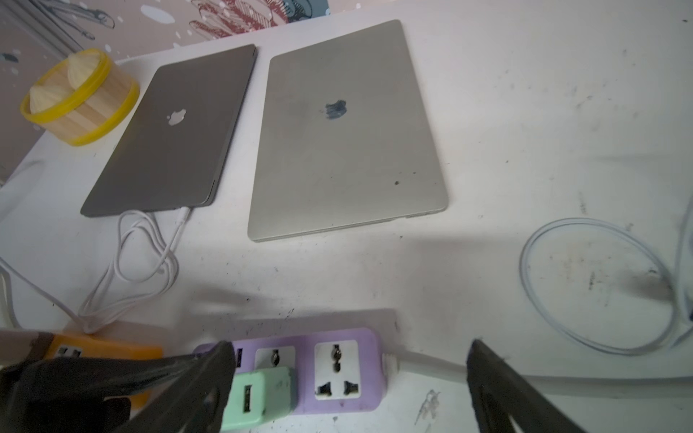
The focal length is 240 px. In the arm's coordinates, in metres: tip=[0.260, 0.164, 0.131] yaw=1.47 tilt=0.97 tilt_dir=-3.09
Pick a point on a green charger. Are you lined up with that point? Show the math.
Green charger: pixel (263, 390)
Spot straight below the gripper: (375, 354)
Gap right in the image ≈ -0.061 m
Gap up in the image ≈ -0.018 m
Image right, in the arm's axes = (cos(yaw), sin(yaw)) = (cos(1.47), sin(1.47)) = (0.101, 0.995)
Image up, in the arm's axes = (-sin(yaw), cos(yaw)) = (-0.995, 0.101)
Move = gap right × image right + gap up × image up = -0.061 × (0.101, 0.995) + (-0.018) × (-0.995, 0.101) = (0.012, -0.063) m
Target = tip + move = (0.260, 0.164) + (0.012, -0.063) = (0.272, 0.101) m
Distance to move = √(0.012² + (-0.063)²) = 0.064 m
Lined up (within 0.02 m)? 0.064 ≥ 0.02, so no
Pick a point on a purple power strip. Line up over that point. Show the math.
Purple power strip: pixel (309, 405)
Spot straight below the gripper: (375, 354)
Gap right in the image ≈ -0.049 m
Gap up in the image ≈ -0.030 m
Image right, in the arm's axes = (cos(yaw), sin(yaw)) = (cos(1.47), sin(1.47)) = (0.101, 0.995)
Image up, in the arm's axes = (-sin(yaw), cos(yaw)) = (-0.995, 0.101)
Move = gap right × image right + gap up × image up = -0.049 × (0.101, 0.995) + (-0.030) × (-0.995, 0.101) = (0.025, -0.052) m
Target = tip + move = (0.260, 0.164) + (0.025, -0.052) = (0.285, 0.112) m
Distance to move = √(0.025² + (-0.052)²) = 0.058 m
Already lined up (within 0.02 m)? 0.058 ≥ 0.02, so no
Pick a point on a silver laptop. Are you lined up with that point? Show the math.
Silver laptop: pixel (347, 169)
Spot straight below the gripper: (375, 354)
Gap right in the image ≈ -0.024 m
Gap up in the image ≈ 0.170 m
Image right, in the arm's axes = (cos(yaw), sin(yaw)) = (cos(1.47), sin(1.47)) = (0.101, 0.995)
Image up, in the arm's axes = (-sin(yaw), cos(yaw)) = (-0.995, 0.101)
Move = gap right × image right + gap up × image up = -0.024 × (0.101, 0.995) + 0.170 × (-0.995, 0.101) = (-0.172, -0.007) m
Target = tip + move = (0.260, 0.164) + (-0.172, -0.007) = (0.088, 0.157) m
Distance to move = √((-0.172)² + (-0.007)²) = 0.172 m
Lined up (within 0.02 m)? 0.172 ≥ 0.02, so no
